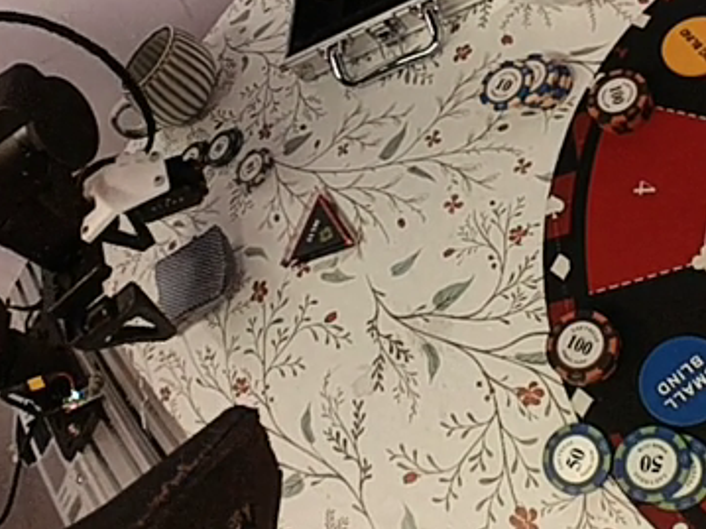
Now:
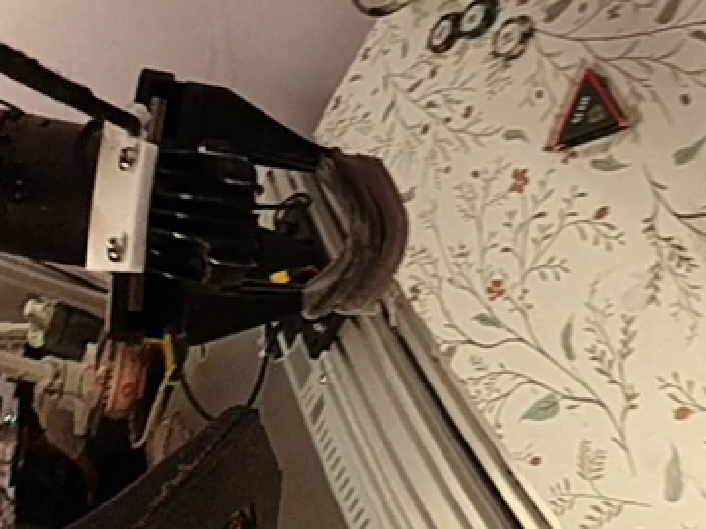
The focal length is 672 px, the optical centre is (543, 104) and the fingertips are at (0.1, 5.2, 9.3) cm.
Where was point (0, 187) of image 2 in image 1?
out of view
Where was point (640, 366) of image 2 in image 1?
[370, 442]
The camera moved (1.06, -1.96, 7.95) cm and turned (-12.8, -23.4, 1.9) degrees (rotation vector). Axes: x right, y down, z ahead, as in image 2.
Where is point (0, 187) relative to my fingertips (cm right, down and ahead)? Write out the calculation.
In image 1: out of view, so can't triangulate
Depth by eye ~ 19.0 cm
Right of the camera ~ -20.0 cm
Down from the camera ~ 3.1 cm
From the fingertips = (right, down, depth) - fingertips = (-20.0, 3.1, 19.0) - (0.1, 5.2, 9.3) = (-20.1, -2.1, 9.7) cm
Between the fingers? no
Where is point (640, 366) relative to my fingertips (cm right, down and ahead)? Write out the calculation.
In image 1: (370, 442)
Lens distortion: too large to triangulate
Depth by eye ~ 33.9 cm
Right of the camera ~ 5.2 cm
Down from the camera ~ 14.1 cm
From the fingertips = (right, down, depth) - fingertips = (5.2, 14.1, 33.9) - (0.1, 5.2, 9.3) = (5.1, 8.9, 24.6) cm
Between the fingers? no
